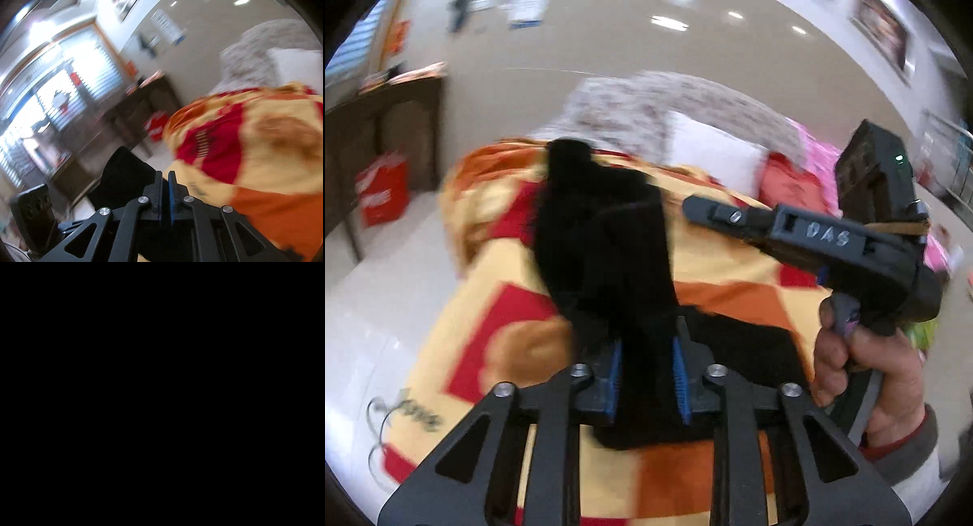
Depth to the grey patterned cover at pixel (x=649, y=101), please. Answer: 838 mm
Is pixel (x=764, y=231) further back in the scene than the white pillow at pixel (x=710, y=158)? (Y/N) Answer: N
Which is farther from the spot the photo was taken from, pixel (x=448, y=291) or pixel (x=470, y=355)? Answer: pixel (x=448, y=291)
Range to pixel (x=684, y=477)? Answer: 157 mm
